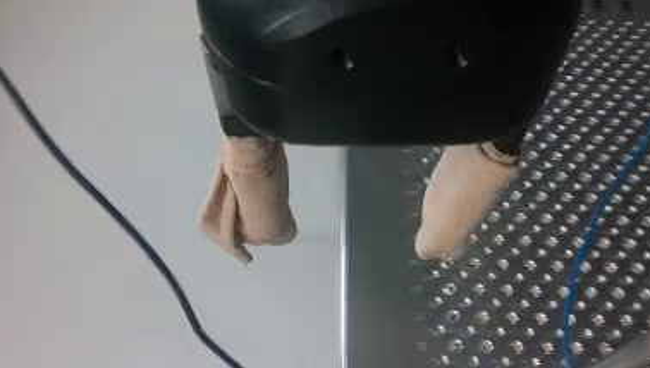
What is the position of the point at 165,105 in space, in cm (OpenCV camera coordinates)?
(-14.0, -6.9, 46.4)

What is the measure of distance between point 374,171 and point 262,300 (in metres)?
0.136

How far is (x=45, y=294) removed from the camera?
367 mm

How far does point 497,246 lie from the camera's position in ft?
1.267

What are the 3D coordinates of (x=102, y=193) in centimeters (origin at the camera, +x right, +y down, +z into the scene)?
(-17.3, 0.7, 40.9)

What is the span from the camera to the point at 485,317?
0.356m

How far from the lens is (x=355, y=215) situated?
1.302 feet

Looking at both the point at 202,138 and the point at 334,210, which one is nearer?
the point at 334,210

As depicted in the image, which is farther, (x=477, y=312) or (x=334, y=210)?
(x=334, y=210)

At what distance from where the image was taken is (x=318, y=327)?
0.353m

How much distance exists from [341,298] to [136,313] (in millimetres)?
141

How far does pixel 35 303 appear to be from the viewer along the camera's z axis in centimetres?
36.4

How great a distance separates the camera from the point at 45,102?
462 millimetres

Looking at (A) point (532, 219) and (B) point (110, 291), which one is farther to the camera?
(A) point (532, 219)

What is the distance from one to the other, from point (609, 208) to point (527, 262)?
8.8cm

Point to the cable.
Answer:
(588, 239)

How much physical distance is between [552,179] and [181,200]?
0.973ft

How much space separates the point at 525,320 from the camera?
0.355 meters
